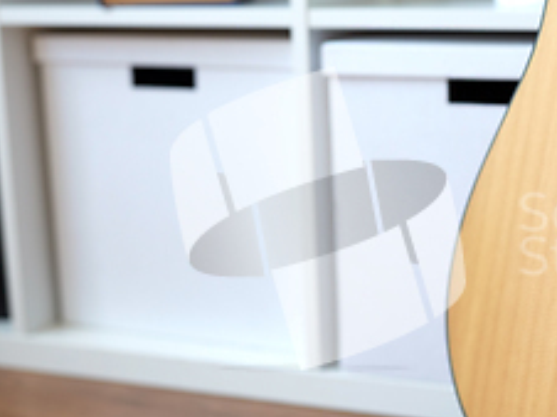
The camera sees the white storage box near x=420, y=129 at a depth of 1.5m.
